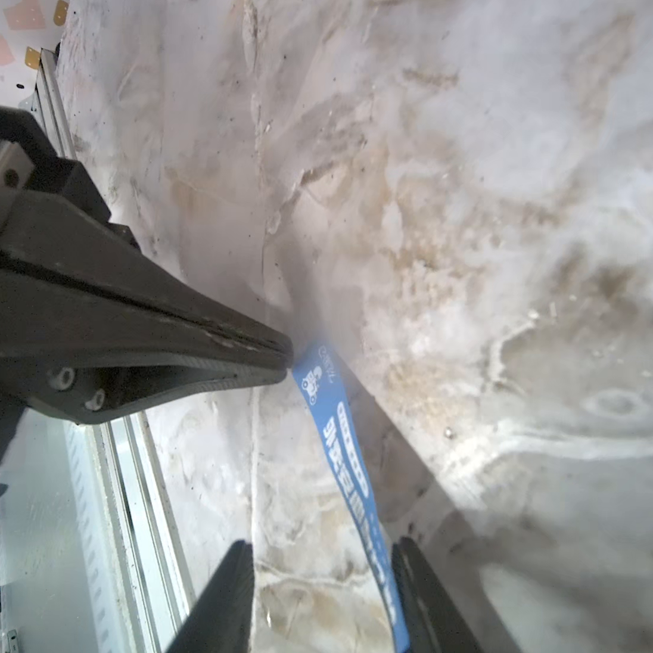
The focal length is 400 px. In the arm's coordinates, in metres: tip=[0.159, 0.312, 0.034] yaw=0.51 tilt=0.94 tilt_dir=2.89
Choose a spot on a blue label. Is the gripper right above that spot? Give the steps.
Blue label: at (317, 370)
Going straight down, the gripper lands at: (370, 541)
Gap right in the picture ~ -0.021 m
Gap up in the picture ~ 0.043 m
Picture right, in the arm's axes = (cos(yaw), sin(yaw)) = (cos(0.51), sin(0.51)) = (0.873, 0.488)
Picture up, in the arm's axes = (-sin(yaw), cos(yaw)) = (-0.488, 0.873)
Move = gap right * picture right + gap up * picture up = -0.021 * (0.873, 0.488) + 0.043 * (-0.488, 0.873) = (-0.039, 0.027) m
Target = tip + move = (0.159, 0.312) + (-0.039, 0.027) = (0.120, 0.339) m
Distance to move = sqrt((-0.039)**2 + 0.027**2) = 0.047 m
Lined up (within 0.02 m)? 0.047 >= 0.02, so no
